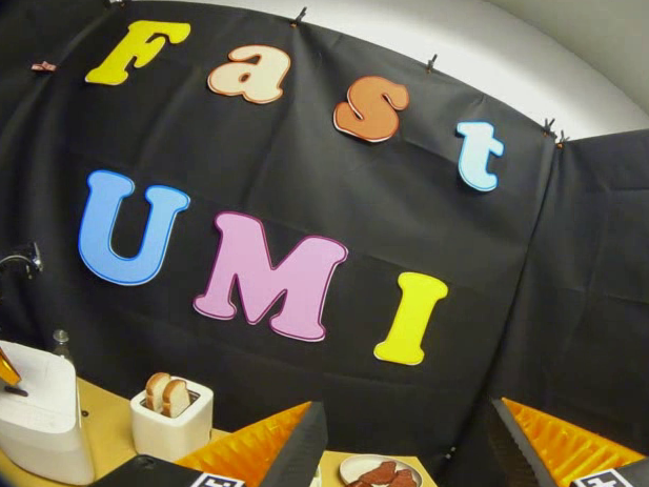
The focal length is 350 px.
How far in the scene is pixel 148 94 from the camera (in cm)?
84.6

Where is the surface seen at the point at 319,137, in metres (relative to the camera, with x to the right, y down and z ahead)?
(-0.027, -0.345, 0.941)

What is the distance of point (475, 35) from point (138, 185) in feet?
5.87

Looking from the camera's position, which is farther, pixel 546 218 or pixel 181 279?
pixel 546 218

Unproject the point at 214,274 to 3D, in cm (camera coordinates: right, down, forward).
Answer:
(-29.4, 8.6, 85.7)

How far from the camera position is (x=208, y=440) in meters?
0.64

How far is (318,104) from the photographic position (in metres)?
0.95

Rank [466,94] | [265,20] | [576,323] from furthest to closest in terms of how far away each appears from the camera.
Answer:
1. [466,94]
2. [265,20]
3. [576,323]

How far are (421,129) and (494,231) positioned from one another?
0.46m

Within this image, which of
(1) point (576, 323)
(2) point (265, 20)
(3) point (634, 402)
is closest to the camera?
(3) point (634, 402)

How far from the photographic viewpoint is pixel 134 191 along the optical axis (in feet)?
2.70

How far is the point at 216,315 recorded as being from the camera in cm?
85.2

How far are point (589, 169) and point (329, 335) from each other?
1.10 m

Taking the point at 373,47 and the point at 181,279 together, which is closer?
the point at 181,279

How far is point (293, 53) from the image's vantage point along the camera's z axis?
945mm

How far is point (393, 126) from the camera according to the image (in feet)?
3.29

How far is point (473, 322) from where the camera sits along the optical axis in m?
0.97

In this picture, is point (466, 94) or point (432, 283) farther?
point (466, 94)

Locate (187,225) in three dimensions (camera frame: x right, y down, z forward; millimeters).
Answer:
(-369, -55, 855)

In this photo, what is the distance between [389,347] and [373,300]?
166mm

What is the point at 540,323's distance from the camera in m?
0.88

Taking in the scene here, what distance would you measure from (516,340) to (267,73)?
125.6 cm

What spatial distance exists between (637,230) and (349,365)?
0.96 meters
